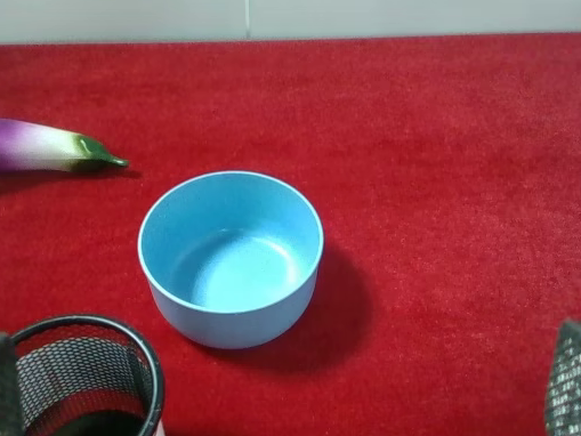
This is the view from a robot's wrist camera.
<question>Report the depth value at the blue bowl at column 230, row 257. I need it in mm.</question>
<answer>475 mm</answer>
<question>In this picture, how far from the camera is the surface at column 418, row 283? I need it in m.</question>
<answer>0.471 m</answer>
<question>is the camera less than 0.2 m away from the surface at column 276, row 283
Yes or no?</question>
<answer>No</answer>
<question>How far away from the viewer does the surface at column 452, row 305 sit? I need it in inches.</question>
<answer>18.1 in</answer>
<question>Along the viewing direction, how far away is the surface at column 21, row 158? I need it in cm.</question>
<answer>51.3 cm</answer>
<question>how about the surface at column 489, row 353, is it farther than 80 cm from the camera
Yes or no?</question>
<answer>No</answer>
